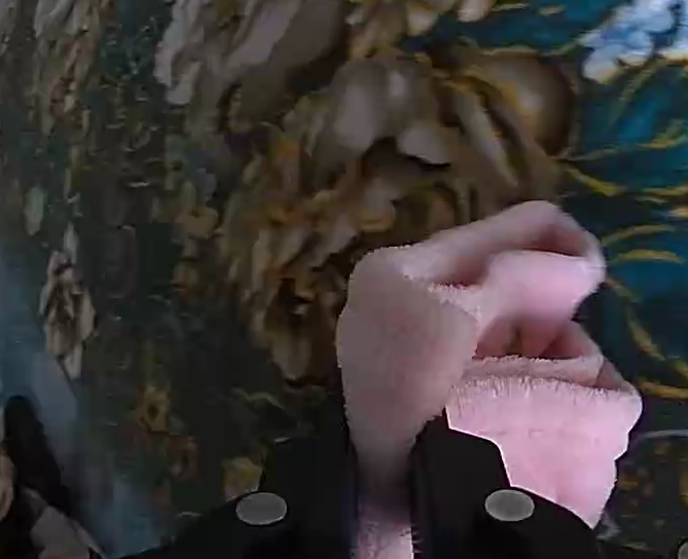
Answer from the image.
Hey, which is nearer the camera, the spot at <670, 358> or the spot at <178, 487>?
Answer: the spot at <670, 358>
Is the spot at <218, 367> more than 60 cm from where the picture was taken? Answer yes or no.
Answer: no
I want to know how far the spot at <218, 367> is from the spot at <171, 513>. (Unit: centimetres) A rough figure will do.
Answer: 14 cm
how far the spot at <447, 116> from the spot at <178, 487>
(Unit: centimetres) A rough figure will do.
Answer: 34 cm
What's the straight distance from the spot at <0, 231> over to the spot at <385, 104>? (Unit: centimetres) A rough figure will do.
Answer: 81 cm
Which is nearest the camera out of the spot at <447, 116> and the spot at <171, 513>?
Answer: the spot at <447, 116>
I'd like the distance from the camera to the spot at <0, 231>. (Unit: centimetres) A rough figure will do.
Answer: 89 cm
I want to know how far the spot at <385, 104> is from the camera. (Unit: centimetres) A rough figure will do.
Answer: 31 cm
